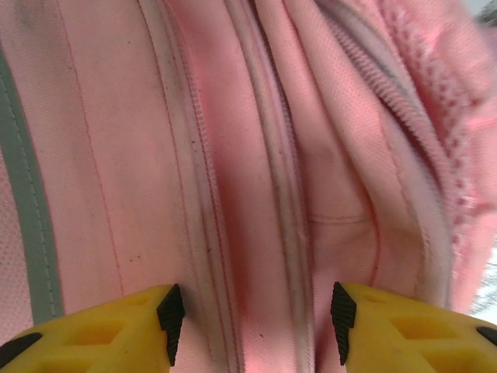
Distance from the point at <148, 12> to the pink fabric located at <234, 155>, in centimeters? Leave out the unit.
4.8
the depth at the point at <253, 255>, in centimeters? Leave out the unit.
9.4
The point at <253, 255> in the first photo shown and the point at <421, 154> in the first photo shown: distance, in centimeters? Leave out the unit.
5.6
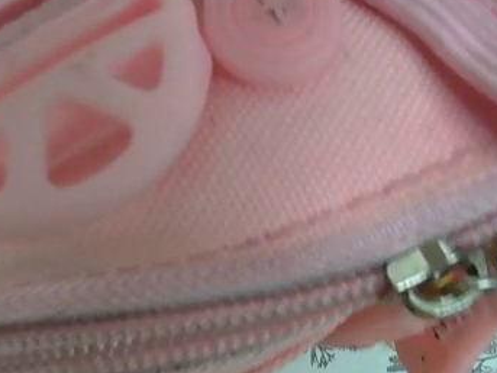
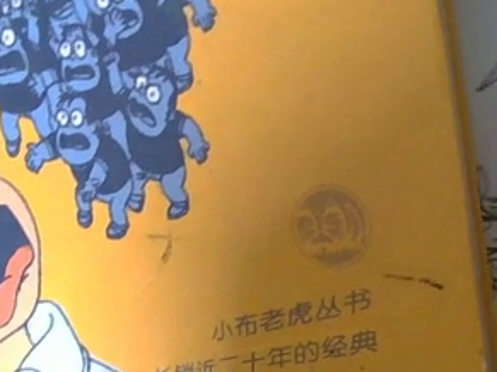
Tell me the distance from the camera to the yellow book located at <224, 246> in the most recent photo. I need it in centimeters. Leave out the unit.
9.3
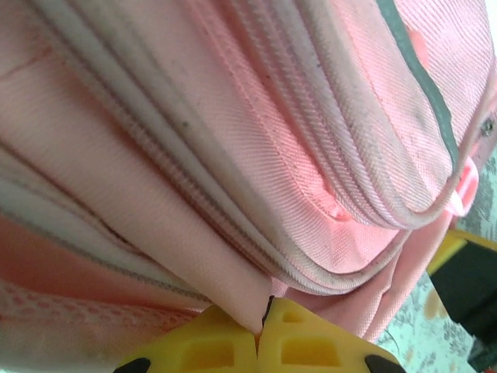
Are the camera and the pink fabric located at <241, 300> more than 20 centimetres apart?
No.
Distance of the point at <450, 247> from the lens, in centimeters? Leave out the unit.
23.0
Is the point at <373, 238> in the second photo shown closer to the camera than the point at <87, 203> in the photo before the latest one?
Yes.
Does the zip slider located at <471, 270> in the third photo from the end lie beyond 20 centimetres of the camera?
No.
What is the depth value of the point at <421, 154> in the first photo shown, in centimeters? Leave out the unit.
8.2
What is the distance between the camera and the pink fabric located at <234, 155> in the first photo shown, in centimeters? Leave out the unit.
9.1
